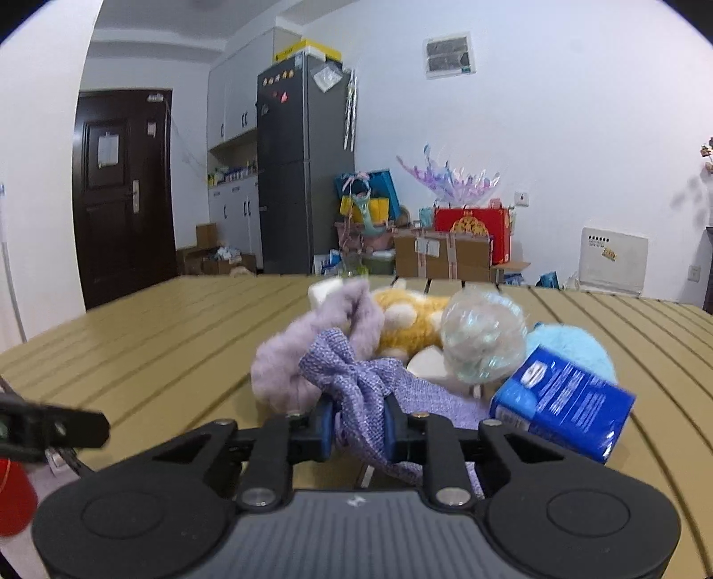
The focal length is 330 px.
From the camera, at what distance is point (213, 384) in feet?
0.817

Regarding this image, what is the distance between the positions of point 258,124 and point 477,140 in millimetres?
1597

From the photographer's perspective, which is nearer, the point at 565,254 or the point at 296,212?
the point at 565,254

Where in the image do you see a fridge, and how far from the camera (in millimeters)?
(303,177), 2036 millimeters

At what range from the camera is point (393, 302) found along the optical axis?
0.253 meters

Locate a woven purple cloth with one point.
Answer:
(357, 379)

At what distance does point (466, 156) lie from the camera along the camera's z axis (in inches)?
74.20

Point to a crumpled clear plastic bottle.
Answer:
(484, 340)

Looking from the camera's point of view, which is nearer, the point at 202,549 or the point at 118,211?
the point at 202,549

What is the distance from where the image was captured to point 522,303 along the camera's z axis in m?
0.438

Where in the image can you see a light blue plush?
(574, 344)

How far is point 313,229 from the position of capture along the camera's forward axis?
2.152 meters

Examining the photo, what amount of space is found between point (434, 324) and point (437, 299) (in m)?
0.027

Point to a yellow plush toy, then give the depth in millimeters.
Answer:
(409, 320), 244 millimeters

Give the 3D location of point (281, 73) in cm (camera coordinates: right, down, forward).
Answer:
(-54.6, -179.6, 185.4)

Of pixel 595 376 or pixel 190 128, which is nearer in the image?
pixel 595 376

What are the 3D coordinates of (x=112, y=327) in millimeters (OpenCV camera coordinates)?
(-365, 9, 395)

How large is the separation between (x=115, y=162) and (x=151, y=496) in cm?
359.2

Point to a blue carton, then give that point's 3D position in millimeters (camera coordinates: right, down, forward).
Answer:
(564, 403), at (110, 44, 148)

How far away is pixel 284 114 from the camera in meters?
1.959

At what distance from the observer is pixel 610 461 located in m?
0.137

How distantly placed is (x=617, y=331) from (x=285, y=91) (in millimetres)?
2411

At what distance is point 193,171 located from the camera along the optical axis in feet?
9.878
